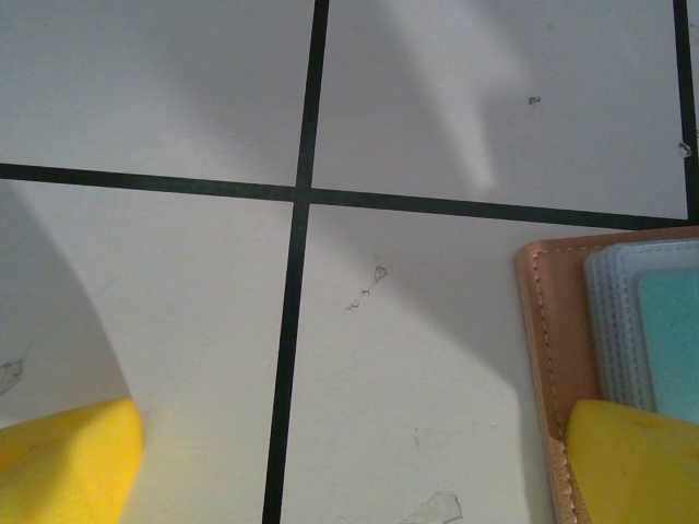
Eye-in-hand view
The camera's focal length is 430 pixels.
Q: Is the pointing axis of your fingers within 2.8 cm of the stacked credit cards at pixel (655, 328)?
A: no
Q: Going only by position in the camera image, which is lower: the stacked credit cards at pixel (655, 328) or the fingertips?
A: the fingertips
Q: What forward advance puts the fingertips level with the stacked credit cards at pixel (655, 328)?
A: 7 mm
